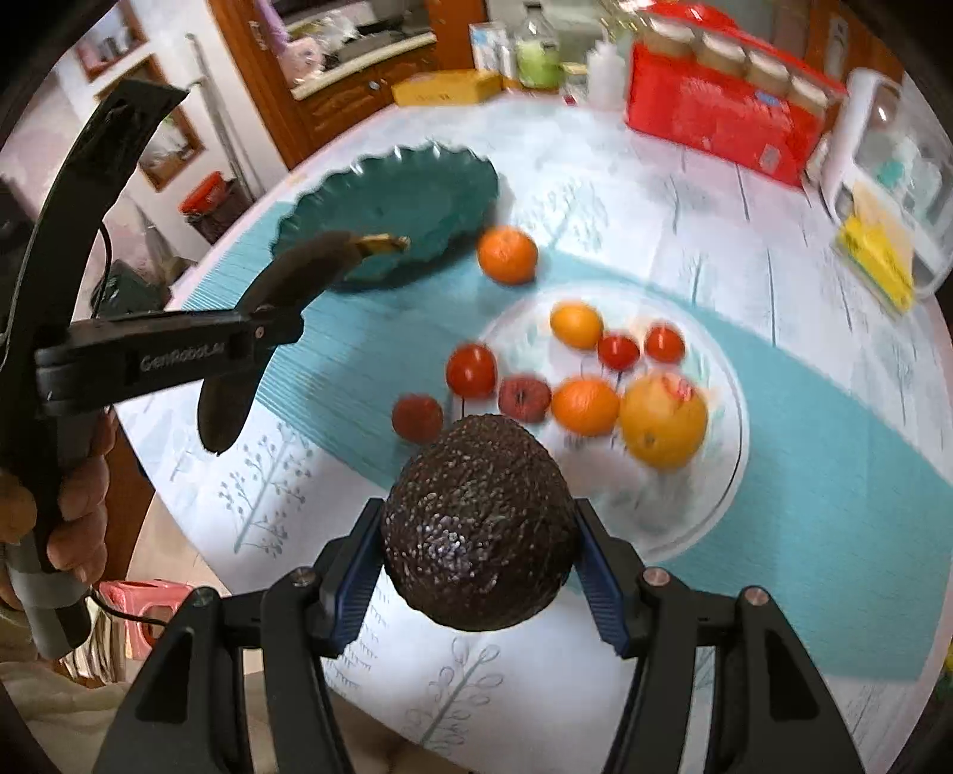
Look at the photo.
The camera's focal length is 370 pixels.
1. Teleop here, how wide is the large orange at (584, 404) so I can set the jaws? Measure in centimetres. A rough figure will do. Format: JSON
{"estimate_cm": 4}
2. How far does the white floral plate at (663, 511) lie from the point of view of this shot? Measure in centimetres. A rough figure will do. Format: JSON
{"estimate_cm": 19}
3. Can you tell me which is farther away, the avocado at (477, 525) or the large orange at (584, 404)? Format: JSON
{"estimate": "large orange"}
